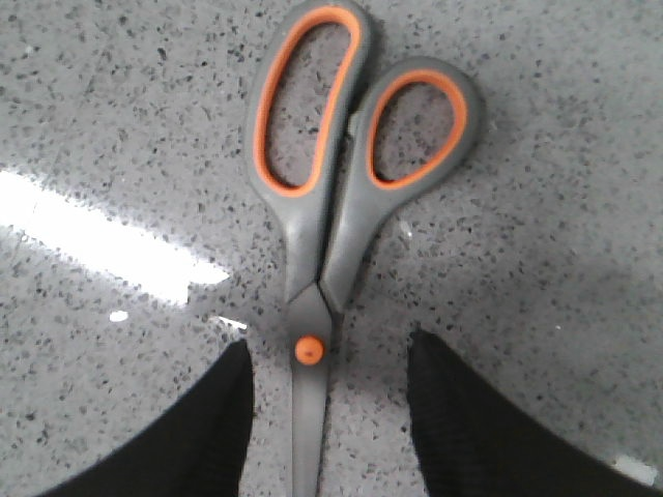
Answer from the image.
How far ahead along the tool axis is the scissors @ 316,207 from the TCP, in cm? 6.8 cm
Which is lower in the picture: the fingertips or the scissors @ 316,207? the fingertips
